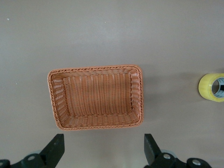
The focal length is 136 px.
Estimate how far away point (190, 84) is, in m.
0.557
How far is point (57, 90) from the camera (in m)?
0.518
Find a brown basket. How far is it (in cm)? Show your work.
Position in the image: (140, 91)
Edges: (51, 100), (143, 94)
Size in the image = √((143 - 51)² + (100 - 94)²) = 92 px
Real size ≈ 34.1 cm
Distance = focal length × real size / size in the image = 136 × 34.1 / 92 = 50.4 cm
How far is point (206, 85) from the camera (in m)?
0.522
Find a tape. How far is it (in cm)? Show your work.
Position in the image: (210, 88)
Edges: (211, 73), (211, 100)
Size in the image = 100 - 73 = 27 px
Real size ≈ 10.7 cm
Distance = focal length × real size / size in the image = 136 × 10.7 / 27 = 53.9 cm
